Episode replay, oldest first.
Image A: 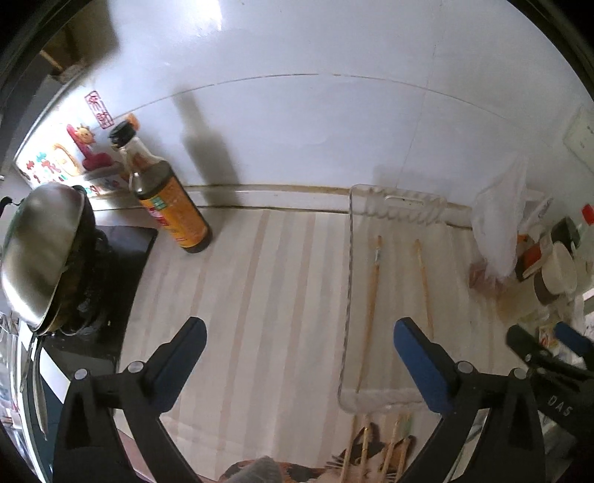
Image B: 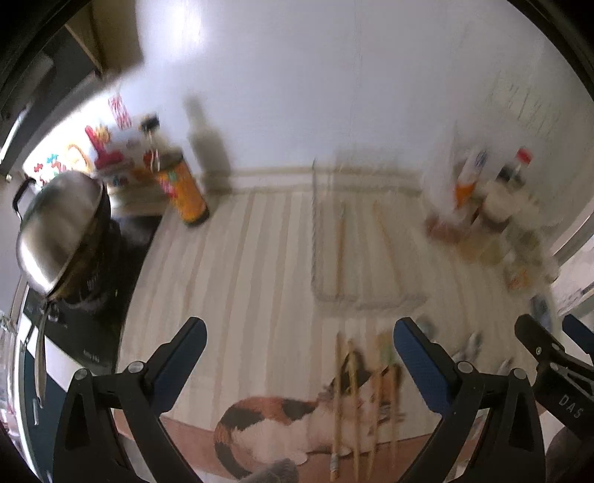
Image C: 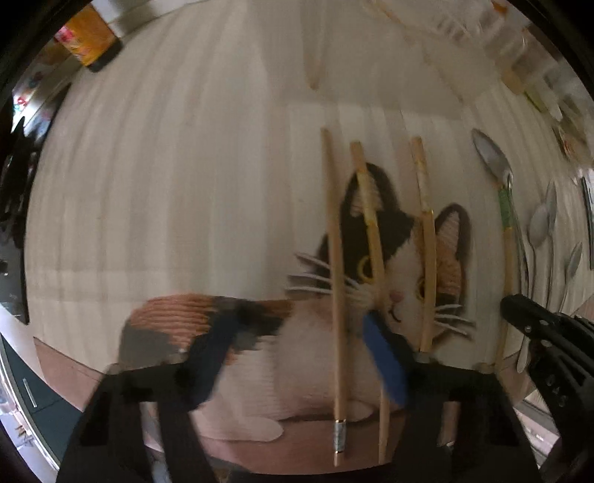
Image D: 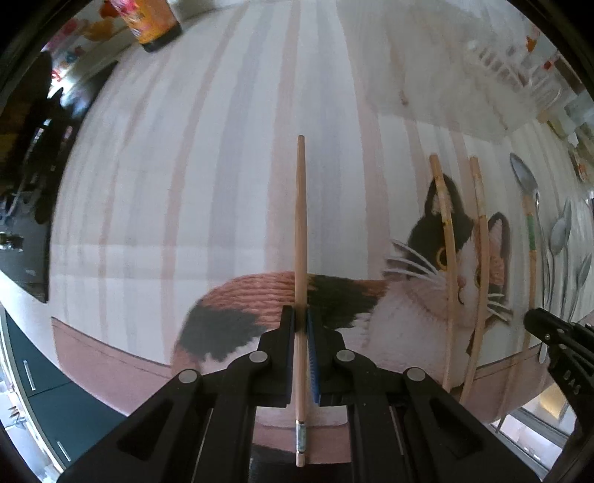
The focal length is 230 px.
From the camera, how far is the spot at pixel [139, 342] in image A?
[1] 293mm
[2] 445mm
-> [1]
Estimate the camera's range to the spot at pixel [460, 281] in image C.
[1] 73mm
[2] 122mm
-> [2]
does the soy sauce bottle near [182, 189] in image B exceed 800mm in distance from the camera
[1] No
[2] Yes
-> [1]
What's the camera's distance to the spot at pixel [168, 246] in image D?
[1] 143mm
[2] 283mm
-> [1]
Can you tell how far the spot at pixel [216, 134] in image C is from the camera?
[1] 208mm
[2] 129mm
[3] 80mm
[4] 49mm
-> [2]
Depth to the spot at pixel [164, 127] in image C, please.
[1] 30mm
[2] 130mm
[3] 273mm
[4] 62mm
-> [2]
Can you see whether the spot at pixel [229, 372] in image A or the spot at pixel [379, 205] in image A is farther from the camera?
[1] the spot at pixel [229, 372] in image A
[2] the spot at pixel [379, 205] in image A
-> [2]
